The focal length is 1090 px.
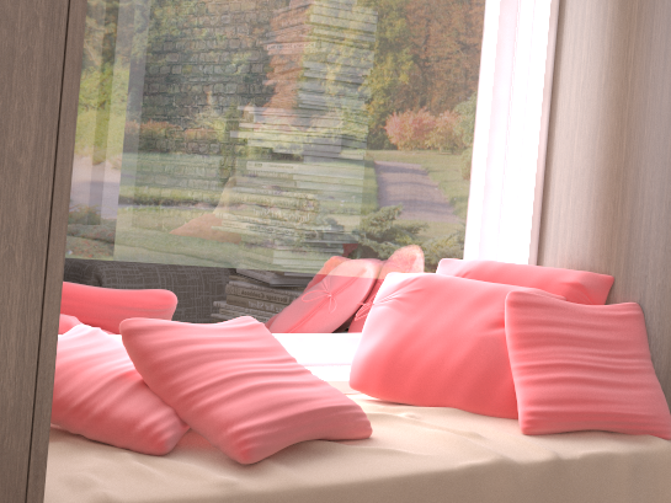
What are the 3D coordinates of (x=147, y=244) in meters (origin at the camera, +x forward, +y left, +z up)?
(2.34, 0.40, 0.02)

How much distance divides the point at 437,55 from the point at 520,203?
436 mm

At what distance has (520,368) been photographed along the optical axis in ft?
7.47

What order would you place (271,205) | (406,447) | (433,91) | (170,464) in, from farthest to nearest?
(433,91), (271,205), (406,447), (170,464)

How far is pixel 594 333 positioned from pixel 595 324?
3cm

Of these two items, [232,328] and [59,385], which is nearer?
[59,385]

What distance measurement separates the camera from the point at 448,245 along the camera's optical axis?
2.76 meters

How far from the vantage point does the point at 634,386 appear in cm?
227

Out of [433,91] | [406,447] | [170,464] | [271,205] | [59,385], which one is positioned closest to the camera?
[170,464]

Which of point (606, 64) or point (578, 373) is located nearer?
point (578, 373)

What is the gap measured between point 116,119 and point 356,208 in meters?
0.62

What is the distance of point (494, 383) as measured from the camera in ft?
7.55

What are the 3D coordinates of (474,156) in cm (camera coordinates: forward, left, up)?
(278, -36, 24)

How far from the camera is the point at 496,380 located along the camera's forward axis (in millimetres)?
2303

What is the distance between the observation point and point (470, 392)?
7.56 feet

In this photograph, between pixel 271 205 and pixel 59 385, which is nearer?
pixel 59 385

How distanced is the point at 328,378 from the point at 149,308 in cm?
44

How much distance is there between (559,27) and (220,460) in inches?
58.2

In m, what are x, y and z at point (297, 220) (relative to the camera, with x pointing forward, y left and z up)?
(2.52, 0.09, 0.07)

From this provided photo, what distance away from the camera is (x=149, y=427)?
1.81 m

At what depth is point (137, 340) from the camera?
76.8 inches

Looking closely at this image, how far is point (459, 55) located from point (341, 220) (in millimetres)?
534

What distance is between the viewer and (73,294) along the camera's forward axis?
2.27 m
